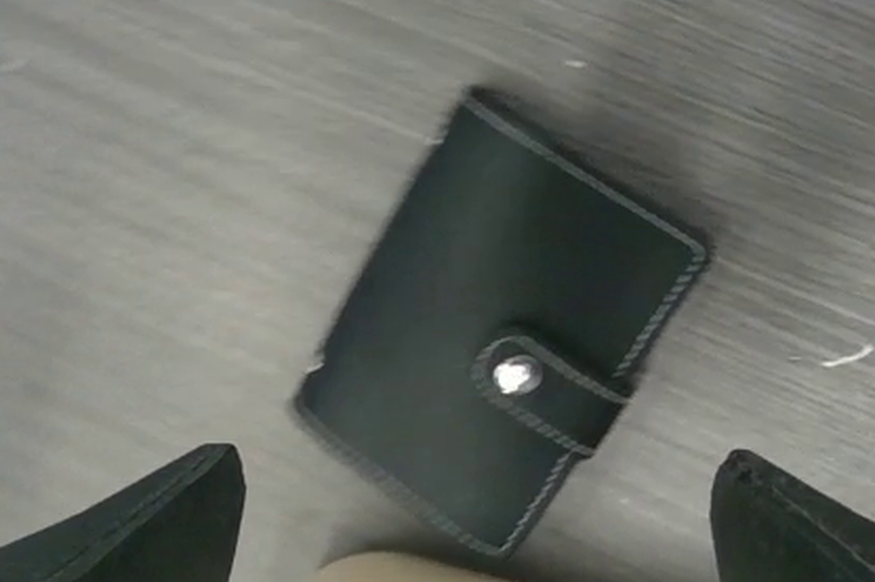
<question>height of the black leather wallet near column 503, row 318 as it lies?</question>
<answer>3 cm</answer>
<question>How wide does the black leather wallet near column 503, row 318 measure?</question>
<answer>8 cm</answer>
